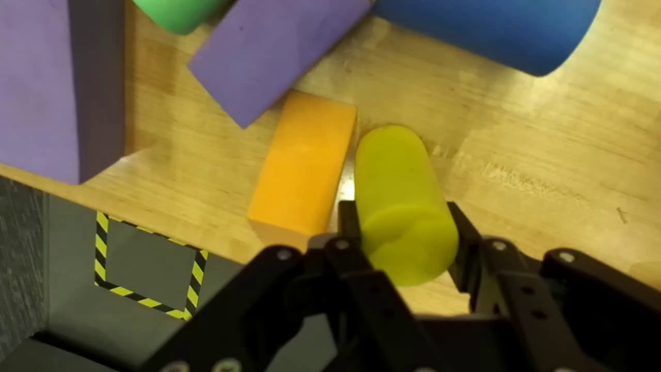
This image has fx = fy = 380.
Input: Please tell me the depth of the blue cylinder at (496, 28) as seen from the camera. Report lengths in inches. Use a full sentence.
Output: The blue cylinder at (496, 28) lies at roughly 5.4 in from the camera.
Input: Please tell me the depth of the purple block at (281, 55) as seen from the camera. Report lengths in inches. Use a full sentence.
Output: The purple block at (281, 55) lies at roughly 6.3 in from the camera.
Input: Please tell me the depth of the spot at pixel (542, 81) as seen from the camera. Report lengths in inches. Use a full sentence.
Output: The spot at pixel (542, 81) lies at roughly 7.0 in from the camera.
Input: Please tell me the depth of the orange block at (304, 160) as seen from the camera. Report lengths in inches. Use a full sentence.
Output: The orange block at (304, 160) lies at roughly 6.9 in from the camera.
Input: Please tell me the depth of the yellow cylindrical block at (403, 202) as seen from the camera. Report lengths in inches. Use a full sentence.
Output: The yellow cylindrical block at (403, 202) lies at roughly 5.3 in from the camera.
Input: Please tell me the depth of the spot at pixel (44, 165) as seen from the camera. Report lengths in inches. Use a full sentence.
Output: The spot at pixel (44, 165) lies at roughly 7.9 in from the camera.
